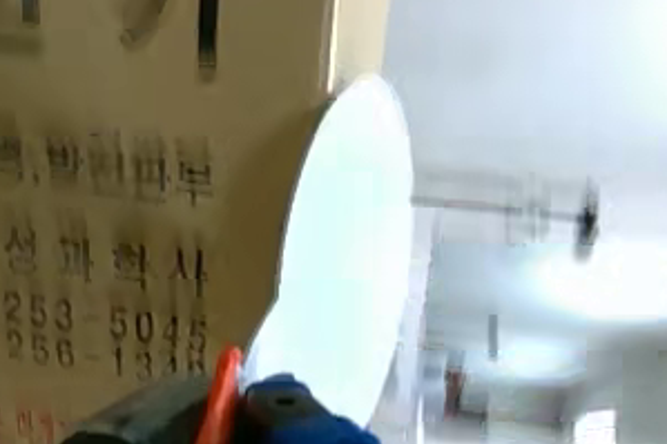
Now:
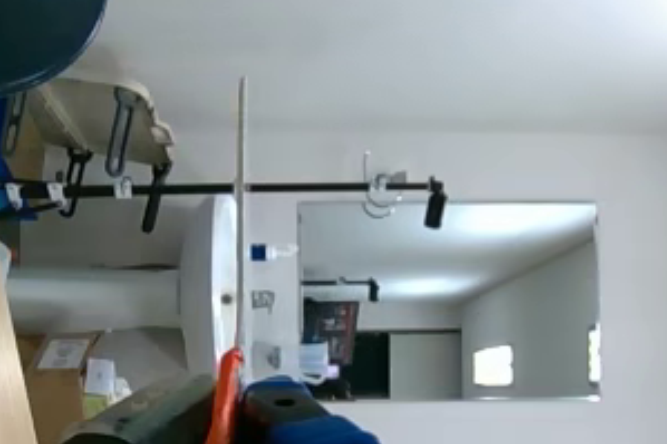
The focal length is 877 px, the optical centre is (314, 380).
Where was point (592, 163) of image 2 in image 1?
out of view
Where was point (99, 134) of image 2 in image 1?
hidden
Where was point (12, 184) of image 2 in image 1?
hidden
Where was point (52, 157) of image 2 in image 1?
hidden
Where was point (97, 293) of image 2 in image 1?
hidden
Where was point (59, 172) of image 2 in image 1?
hidden
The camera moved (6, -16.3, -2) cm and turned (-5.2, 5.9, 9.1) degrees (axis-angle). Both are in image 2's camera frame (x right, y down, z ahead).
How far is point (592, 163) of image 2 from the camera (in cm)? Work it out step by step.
Match in image 1: out of view, so can't triangulate
Estimated depth ≈ 252.7 cm
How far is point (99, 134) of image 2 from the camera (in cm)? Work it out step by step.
Match in image 1: hidden, so can't triangulate
Estimated depth ≈ 226.8 cm
